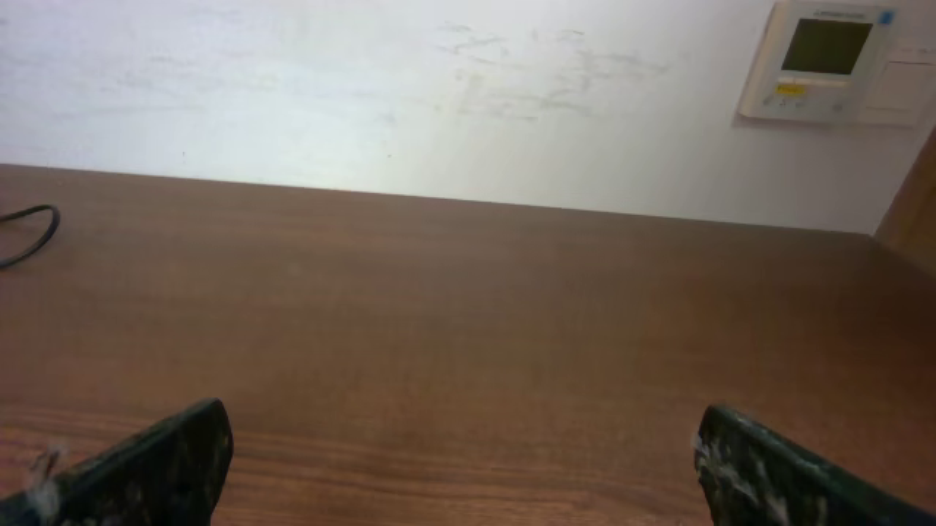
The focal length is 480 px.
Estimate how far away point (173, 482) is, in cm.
7.7
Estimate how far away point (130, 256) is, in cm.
45.3
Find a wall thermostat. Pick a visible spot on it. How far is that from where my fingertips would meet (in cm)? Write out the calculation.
Where the fingertips would meet: pixel (462, 435), depth ≈ 9.5 cm
Wall thermostat: pixel (831, 59), depth ≈ 52.8 cm
Forward = object depth - fingertip depth = 52.8 - 9.5 = 43.3 cm
Right of the fingertips ≈ 41.3 cm
Down from the fingertips ≈ -26.2 cm
Distance = sqrt(forward^2 + right^2 + down^2) = sqrt(43.3^2 + 41.3^2 + (-26.2)^2) = 65.3 cm
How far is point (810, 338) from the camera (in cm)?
43.0
